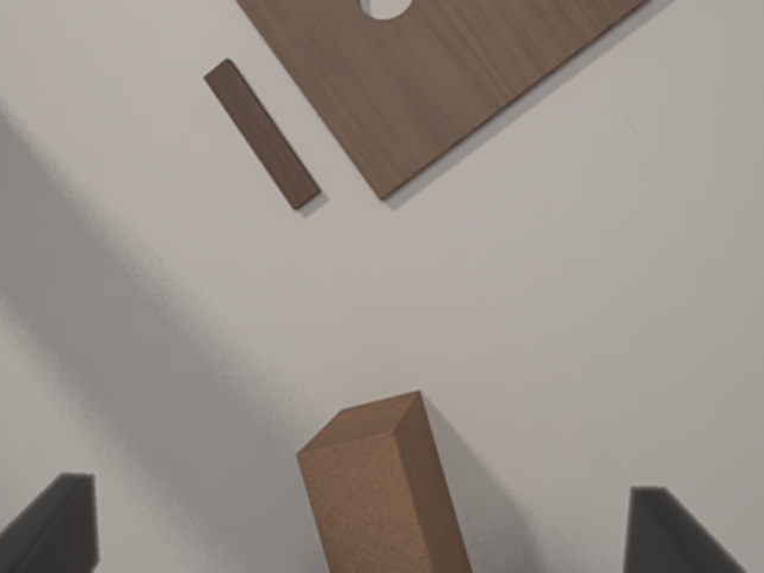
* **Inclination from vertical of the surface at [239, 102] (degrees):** 90
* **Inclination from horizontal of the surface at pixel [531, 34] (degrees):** 0
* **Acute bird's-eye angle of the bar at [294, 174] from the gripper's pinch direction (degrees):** 54
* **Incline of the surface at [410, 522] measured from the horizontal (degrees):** 1
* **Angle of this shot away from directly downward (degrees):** 11
